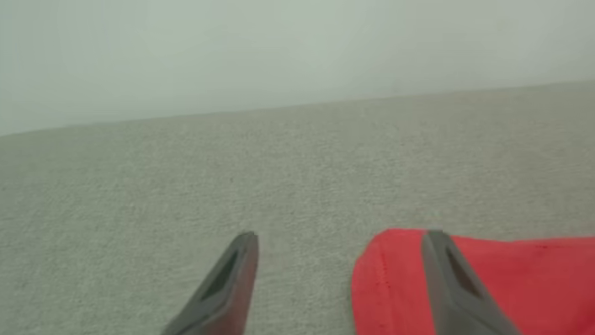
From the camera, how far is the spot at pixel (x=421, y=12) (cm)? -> That's 44.9 cm.
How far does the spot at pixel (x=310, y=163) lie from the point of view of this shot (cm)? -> Roughly 26.5 cm from the viewpoint.
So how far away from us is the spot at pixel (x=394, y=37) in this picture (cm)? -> It's roughly 46.3 cm from the lens.
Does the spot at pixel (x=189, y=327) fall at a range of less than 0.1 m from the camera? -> yes
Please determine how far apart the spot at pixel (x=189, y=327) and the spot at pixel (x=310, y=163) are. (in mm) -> About 196 mm, straight-line.
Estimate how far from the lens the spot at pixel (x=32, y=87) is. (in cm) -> Close to 47.0 cm.
